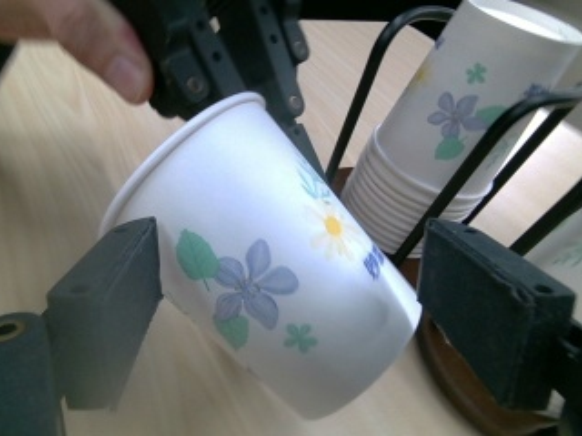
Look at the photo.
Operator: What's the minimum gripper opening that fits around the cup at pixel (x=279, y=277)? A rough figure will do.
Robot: 5 cm
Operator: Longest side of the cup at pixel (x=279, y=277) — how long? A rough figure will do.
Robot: 8 cm
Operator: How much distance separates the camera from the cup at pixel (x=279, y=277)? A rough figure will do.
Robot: 10 cm
